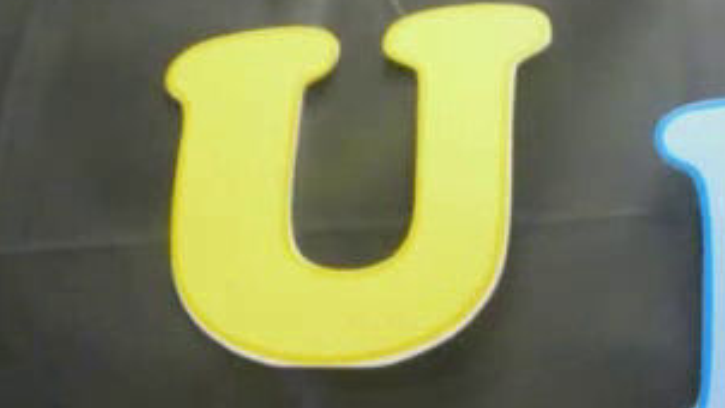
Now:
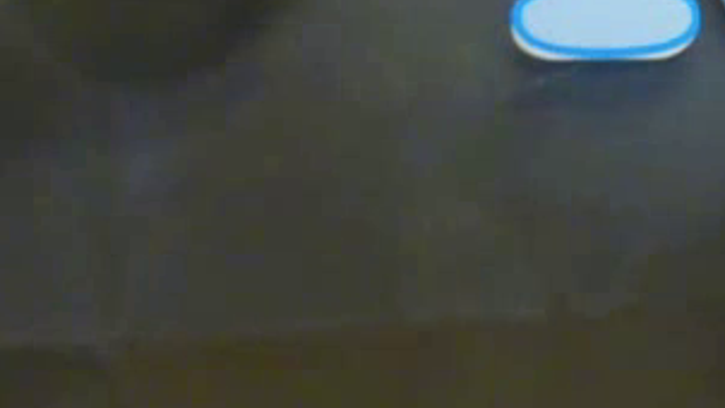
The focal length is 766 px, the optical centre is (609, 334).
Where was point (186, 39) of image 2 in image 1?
out of view
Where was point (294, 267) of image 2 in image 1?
out of view
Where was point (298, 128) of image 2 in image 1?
out of view
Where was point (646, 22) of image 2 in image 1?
out of view
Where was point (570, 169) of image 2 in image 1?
out of view
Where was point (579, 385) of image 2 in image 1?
out of view
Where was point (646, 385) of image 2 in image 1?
out of view
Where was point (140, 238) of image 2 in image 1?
out of view
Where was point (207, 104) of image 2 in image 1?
out of view
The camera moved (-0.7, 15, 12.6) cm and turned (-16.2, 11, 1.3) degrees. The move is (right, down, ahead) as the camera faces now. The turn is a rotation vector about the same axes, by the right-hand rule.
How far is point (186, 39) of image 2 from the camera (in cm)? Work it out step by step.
Same point in image 1: out of view, so can't triangulate
Depth: about 42.3 cm
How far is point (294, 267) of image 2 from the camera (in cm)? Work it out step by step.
Same point in image 1: out of view, so can't triangulate
Depth: about 48.9 cm
